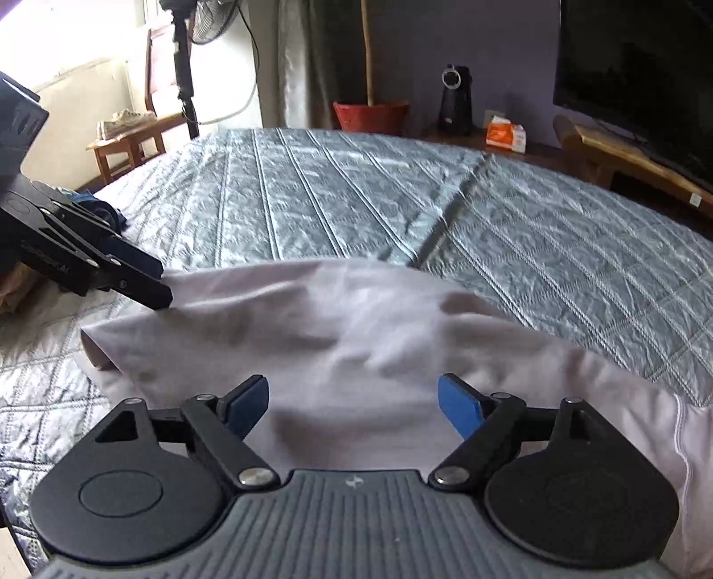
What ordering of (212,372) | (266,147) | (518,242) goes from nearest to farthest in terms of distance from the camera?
(212,372), (518,242), (266,147)

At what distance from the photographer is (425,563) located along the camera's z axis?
0.036 m

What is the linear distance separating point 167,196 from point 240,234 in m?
0.203

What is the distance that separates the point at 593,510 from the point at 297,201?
1.176 ft

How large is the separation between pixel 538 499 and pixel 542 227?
321 millimetres

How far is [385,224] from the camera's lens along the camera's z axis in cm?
30.5

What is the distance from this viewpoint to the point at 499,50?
883 mm

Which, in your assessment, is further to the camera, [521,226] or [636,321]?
[521,226]

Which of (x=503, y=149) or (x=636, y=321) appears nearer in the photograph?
(x=636, y=321)

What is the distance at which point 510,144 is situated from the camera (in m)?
0.876

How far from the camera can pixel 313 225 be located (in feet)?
1.007

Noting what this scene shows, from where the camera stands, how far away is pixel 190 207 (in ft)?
1.198

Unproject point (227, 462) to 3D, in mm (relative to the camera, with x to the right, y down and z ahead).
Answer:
(-26, 33, 61)

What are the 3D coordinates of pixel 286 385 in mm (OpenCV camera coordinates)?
(-36, 44, 176)

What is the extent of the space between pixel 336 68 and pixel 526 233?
119.3cm

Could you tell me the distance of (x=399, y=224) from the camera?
0.301 metres

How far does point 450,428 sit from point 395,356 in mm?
49

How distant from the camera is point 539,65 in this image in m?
0.850

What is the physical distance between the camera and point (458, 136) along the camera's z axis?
0.977 metres

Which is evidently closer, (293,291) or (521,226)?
(293,291)

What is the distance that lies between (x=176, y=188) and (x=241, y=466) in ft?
1.572

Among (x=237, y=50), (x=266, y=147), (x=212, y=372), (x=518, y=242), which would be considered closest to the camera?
(x=212, y=372)

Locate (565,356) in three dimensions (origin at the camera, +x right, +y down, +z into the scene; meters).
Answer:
(0.118, 0.028, 0.156)
